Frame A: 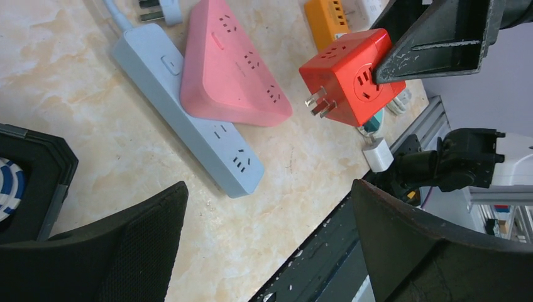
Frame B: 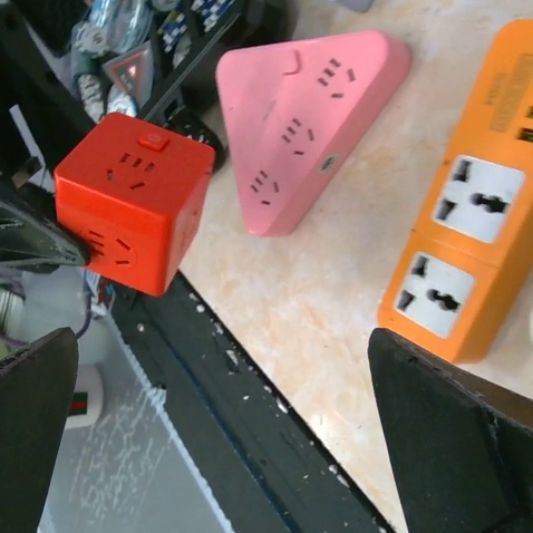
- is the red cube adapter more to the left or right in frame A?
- Right
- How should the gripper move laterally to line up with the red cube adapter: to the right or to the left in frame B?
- Left
